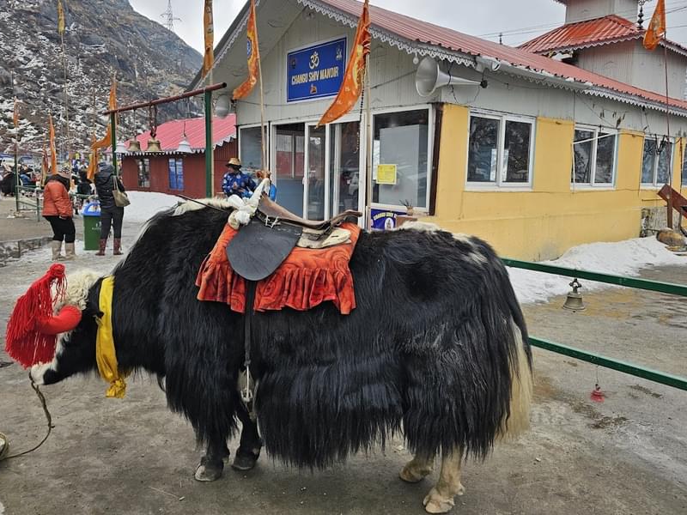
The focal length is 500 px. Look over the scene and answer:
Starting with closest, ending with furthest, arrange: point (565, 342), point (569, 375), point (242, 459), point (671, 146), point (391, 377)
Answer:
1. point (391, 377)
2. point (242, 459)
3. point (569, 375)
4. point (565, 342)
5. point (671, 146)

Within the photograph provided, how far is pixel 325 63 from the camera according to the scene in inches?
319

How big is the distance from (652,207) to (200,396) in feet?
37.5

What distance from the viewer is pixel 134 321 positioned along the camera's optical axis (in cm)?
237

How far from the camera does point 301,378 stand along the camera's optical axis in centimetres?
216

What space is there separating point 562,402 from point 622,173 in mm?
8143

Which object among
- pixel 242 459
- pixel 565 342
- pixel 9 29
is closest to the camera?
pixel 242 459

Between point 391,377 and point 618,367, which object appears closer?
point 391,377

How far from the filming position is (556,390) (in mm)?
3469

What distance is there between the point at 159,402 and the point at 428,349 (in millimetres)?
2095

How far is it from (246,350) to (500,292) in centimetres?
112

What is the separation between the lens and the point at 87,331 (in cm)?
241

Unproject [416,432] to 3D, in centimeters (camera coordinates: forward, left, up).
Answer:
(206, -30, -72)

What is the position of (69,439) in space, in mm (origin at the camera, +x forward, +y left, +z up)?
(2835, 1509, -1008)

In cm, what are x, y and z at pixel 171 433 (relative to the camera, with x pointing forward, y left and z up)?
(291, 98, -101)

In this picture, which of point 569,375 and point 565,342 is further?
point 565,342

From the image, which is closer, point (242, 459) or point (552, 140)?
point (242, 459)

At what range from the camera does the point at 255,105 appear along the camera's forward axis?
9642mm

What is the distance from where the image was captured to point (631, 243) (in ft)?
31.6

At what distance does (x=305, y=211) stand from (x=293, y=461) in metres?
7.05

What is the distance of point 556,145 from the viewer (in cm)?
817

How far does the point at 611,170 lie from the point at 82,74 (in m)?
46.7

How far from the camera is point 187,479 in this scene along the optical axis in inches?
97.2
